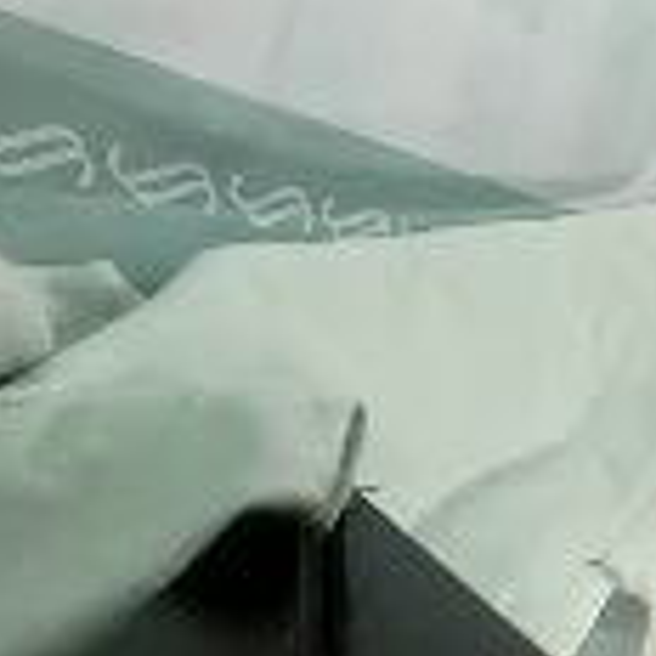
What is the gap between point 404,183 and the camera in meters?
0.317

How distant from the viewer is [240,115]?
25.7cm

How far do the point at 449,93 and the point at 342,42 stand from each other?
0.050 meters

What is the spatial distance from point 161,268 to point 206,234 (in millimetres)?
13

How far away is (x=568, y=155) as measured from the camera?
391mm

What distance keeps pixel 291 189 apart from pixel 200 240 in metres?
0.029

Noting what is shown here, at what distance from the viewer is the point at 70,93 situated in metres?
0.219

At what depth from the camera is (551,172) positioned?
385mm

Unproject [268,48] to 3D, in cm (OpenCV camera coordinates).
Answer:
(-1.1, -5.3, 25.9)

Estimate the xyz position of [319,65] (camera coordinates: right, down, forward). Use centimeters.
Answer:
(-0.2, -5.3, 27.4)

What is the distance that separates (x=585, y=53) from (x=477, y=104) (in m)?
0.061

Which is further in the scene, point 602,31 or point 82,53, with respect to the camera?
point 602,31

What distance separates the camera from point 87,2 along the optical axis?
216 mm

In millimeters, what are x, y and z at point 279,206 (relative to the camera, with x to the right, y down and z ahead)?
(-10, -25, 277)

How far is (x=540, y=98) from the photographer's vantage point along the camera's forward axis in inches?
14.34

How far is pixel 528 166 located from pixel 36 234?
0.183 m

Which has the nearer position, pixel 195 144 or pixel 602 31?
pixel 195 144

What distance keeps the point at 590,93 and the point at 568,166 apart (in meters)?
0.022

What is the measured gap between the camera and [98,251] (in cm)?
23.5

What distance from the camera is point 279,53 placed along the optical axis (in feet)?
0.861
